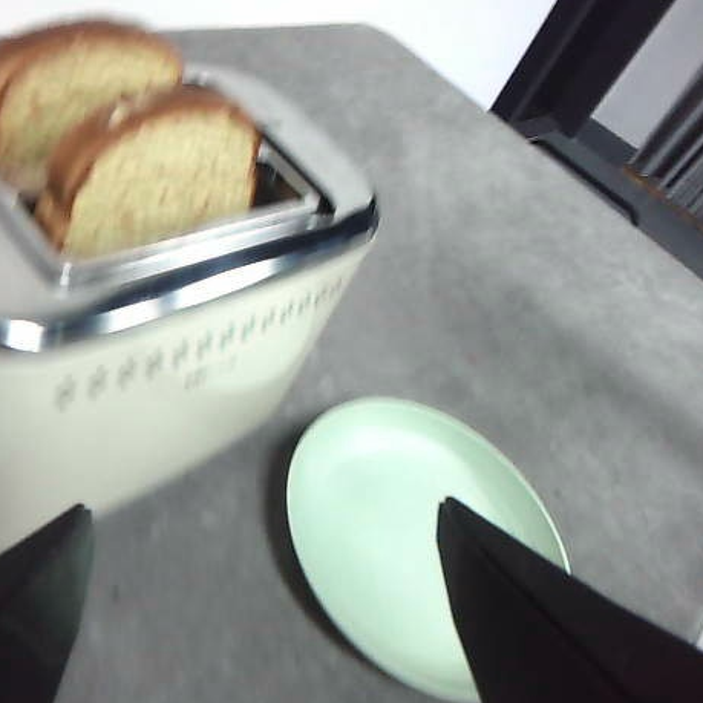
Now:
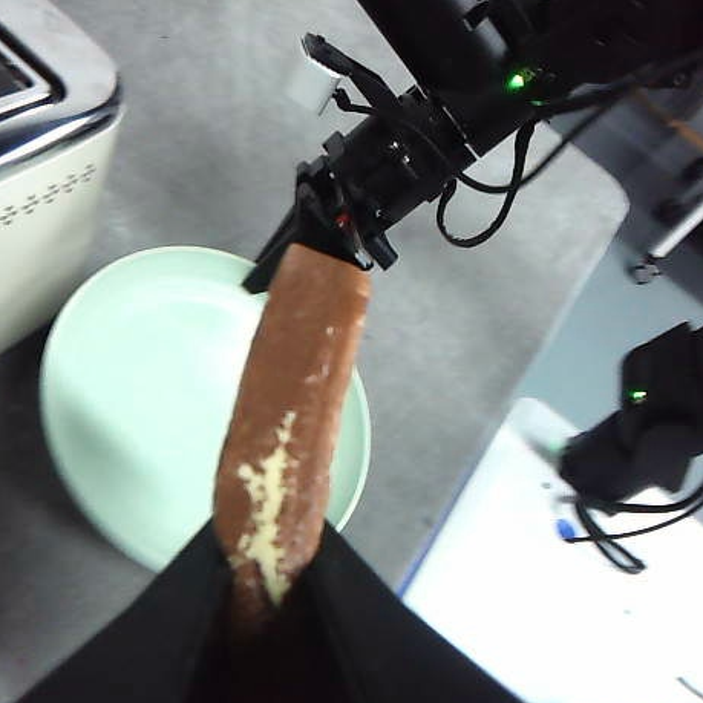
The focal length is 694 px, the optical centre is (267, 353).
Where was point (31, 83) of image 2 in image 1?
[305, 193]
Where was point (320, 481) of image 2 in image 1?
moved
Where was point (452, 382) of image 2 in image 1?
[653, 557]
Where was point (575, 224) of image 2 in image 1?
out of view
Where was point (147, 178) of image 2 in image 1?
hidden
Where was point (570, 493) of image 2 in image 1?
out of view
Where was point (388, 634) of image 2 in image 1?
on the gripper
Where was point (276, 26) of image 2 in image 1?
[451, 179]
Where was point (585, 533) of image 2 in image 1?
out of view
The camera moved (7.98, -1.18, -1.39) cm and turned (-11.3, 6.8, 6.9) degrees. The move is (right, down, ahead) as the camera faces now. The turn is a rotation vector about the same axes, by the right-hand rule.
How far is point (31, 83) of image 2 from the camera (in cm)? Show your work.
Same point in image 1: (305, 193)
Lens distortion: small
Without the rotation = (305, 193) rotated by (11.3, -6.8, -6.9) degrees = (193, 41)
Parallax in x = 193 - 31 = 162 px
Pixels from centre = 193 - 267 = -74 px
Depth = (focal length × move right - pixels from centre × move ahead) / parallax = (694 × 7.98 - (-74) × (-1.39)) / 162 = (5538.12 - 102.86) / 162 = 5435.26 / 162 = 33.6 cm
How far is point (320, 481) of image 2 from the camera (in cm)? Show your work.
Same point in image 1: it moved, so can't triangulate
Depth by eye ≈ 9.4 cm
